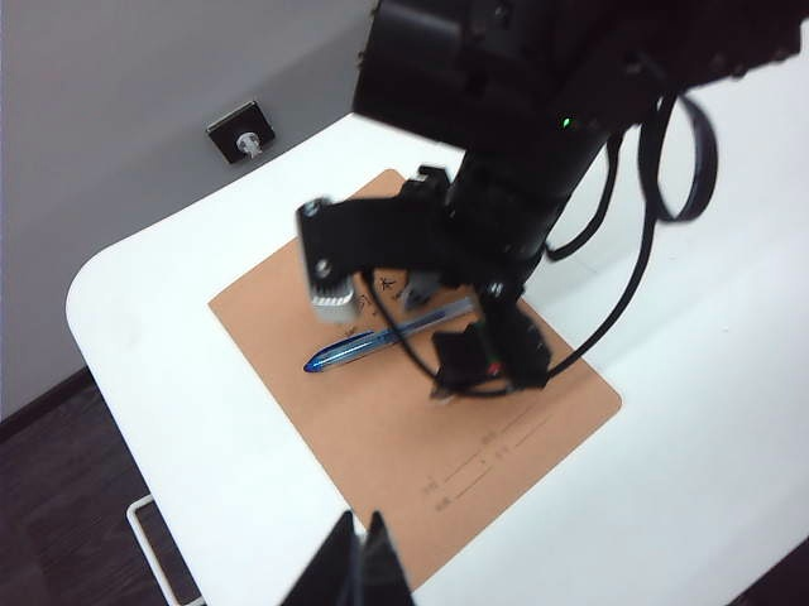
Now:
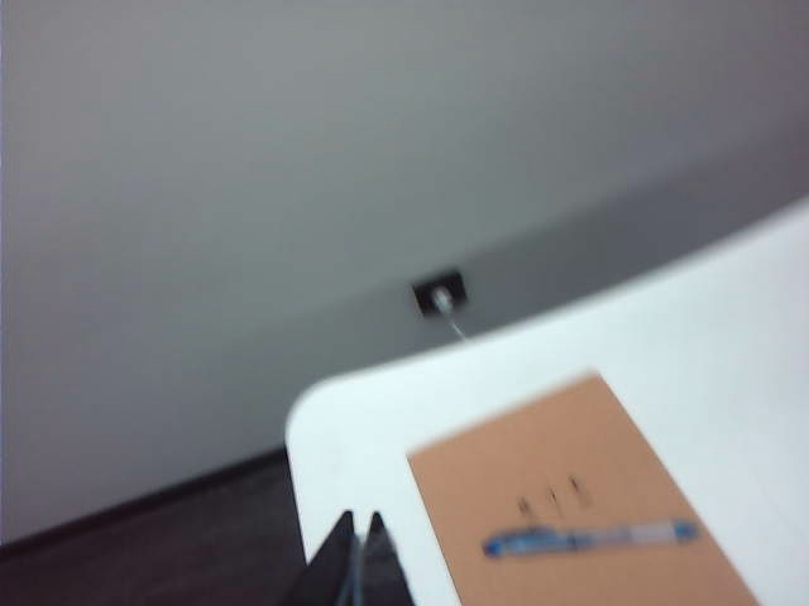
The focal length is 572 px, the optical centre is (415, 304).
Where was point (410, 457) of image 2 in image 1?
[211, 303]
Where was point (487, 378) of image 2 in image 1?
[279, 198]
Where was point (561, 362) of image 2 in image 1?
[354, 163]
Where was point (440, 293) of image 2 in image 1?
[242, 134]
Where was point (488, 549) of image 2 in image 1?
[309, 366]
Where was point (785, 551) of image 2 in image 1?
[581, 288]
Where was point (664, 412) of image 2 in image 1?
hidden
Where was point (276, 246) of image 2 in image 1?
[11, 110]
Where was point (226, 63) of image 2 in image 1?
out of view
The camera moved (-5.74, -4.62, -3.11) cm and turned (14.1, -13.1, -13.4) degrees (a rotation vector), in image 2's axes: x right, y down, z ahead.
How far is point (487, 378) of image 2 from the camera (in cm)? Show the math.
In image 1: (279, 198)
Lens distortion: small
Without the rotation = (279, 198) rotated by (-14.1, 13.1, 13.4) degrees = (424, 328)
Shift in x = 424 - 487 = -63 px
Pixels from centre = 424 - 415 = 9 px
Depth = (focal length * move right - pixels from centre * move ahead) / shift = (572 * (-5.74) - 9 * (-3.11)) / (-63) = (-3283.28 - (-27.99)) / (-63) = -3255.29 / (-63) = 51.7 cm
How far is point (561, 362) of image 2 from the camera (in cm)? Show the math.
In image 1: (354, 163)
Lens distortion: small
Without the rotation = (354, 163) rotated by (-14.1, 13.1, 13.4) degrees = (502, 311)
Shift in x = 502 - 561 = -59 px
Pixels from centre = 502 - 415 = 87 px
Depth = (focal length * move right - pixels from centre * move ahead) / shift = (572 * (-5.74) - 87 * (-3.11)) / (-59) = (-3283.28 - (-270.57)) / (-59) = -3012.71 / (-59) = 51.1 cm
